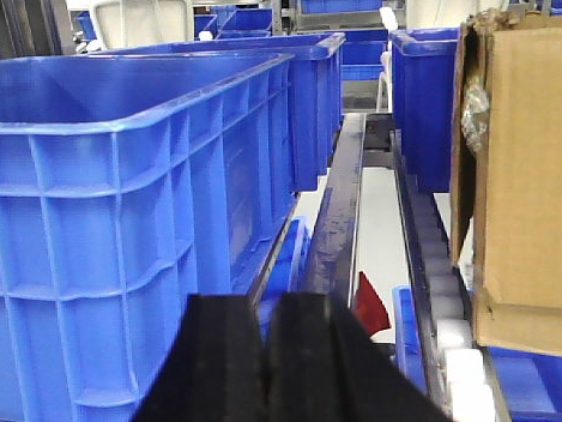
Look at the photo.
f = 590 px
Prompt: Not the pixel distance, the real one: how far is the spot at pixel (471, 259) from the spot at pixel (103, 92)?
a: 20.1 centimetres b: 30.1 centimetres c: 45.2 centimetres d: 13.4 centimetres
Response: c: 45.2 centimetres

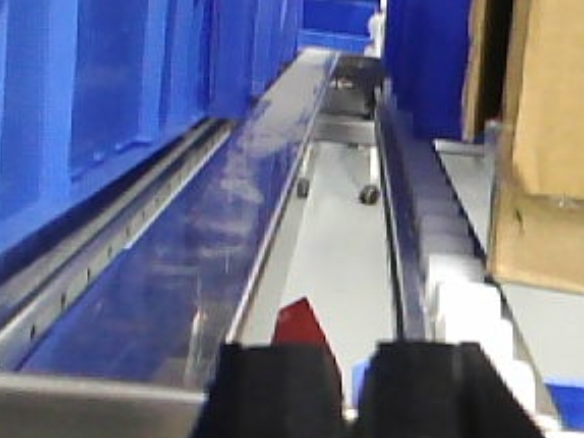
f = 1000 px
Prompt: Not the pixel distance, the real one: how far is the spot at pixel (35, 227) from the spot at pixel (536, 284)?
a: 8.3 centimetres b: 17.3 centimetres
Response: b: 17.3 centimetres

